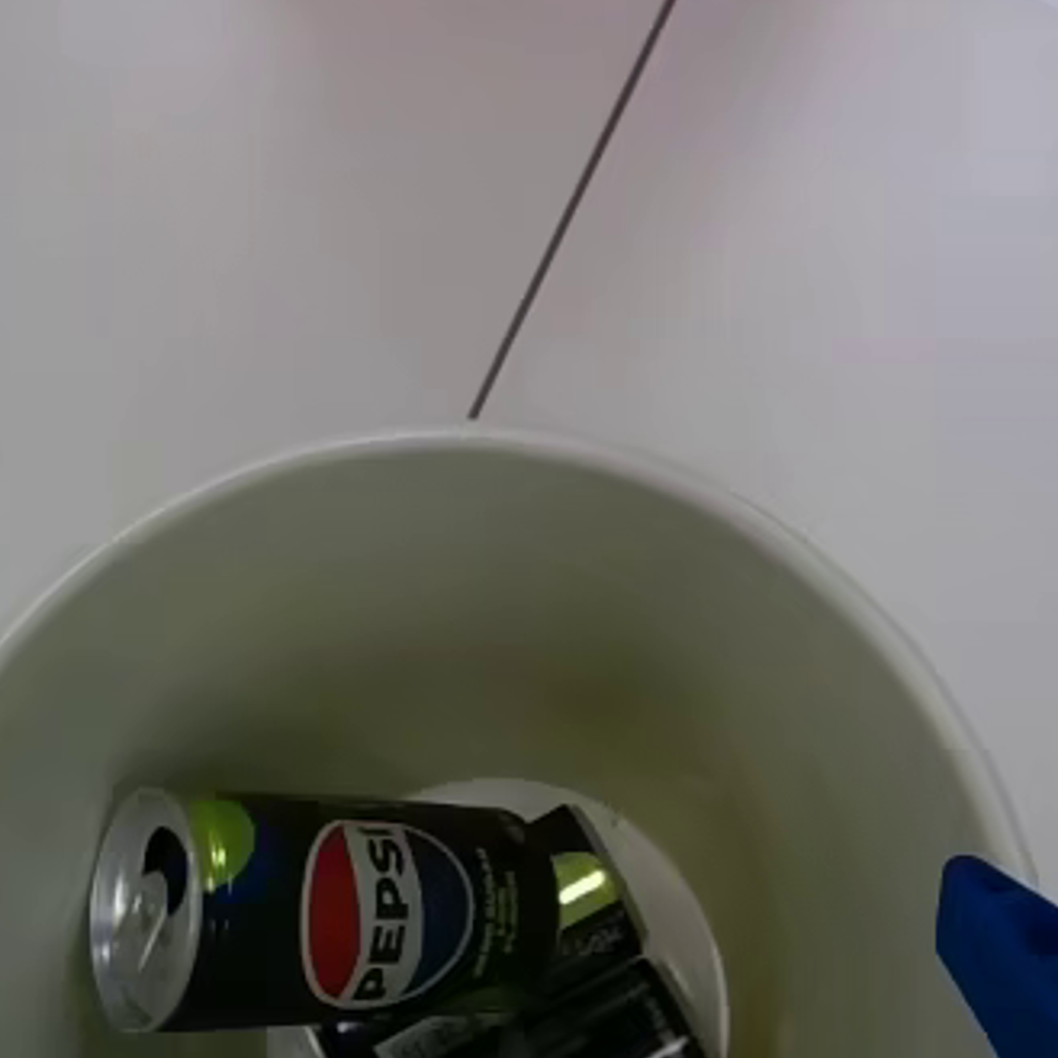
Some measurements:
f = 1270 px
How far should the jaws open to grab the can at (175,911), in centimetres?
Approx. 5.0 cm
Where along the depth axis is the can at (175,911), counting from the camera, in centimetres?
Approx. 27.0 cm
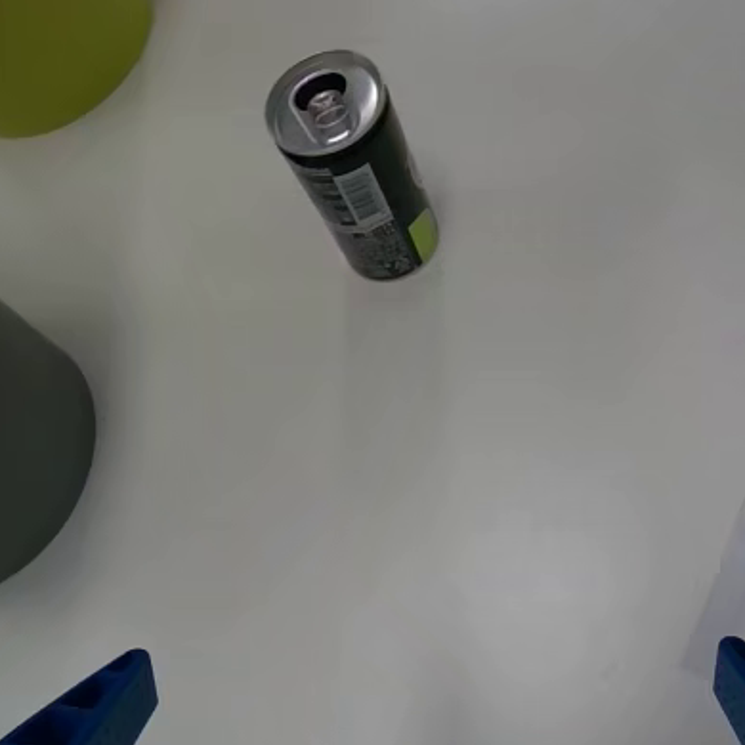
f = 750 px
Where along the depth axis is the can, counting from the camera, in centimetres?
Approx. 30.3 cm
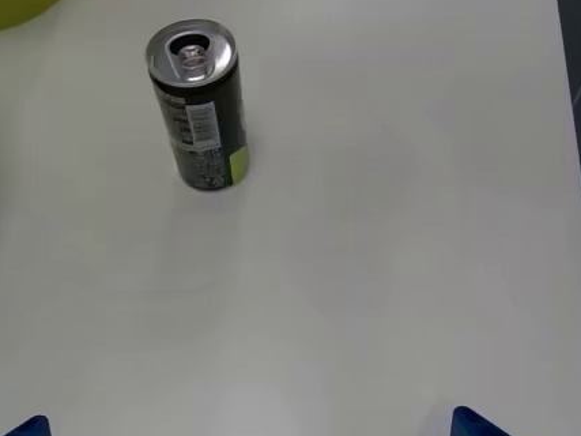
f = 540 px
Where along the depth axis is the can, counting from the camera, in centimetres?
Approx. 29.3 cm
